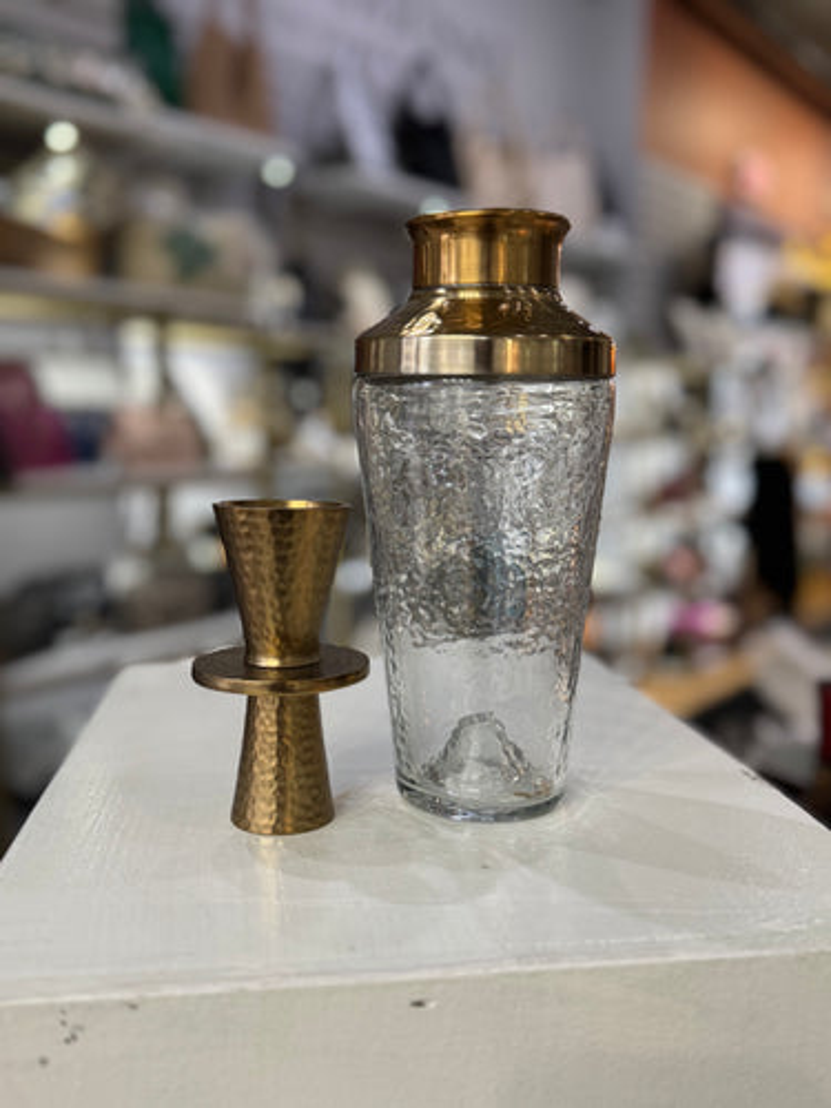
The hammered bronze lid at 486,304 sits 57.2 cm from the camera.
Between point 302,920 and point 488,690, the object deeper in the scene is point 488,690.
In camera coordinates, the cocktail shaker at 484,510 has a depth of 59.2 cm.
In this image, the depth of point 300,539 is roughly 57.1 cm.
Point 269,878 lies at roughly 55.6 cm from the camera.
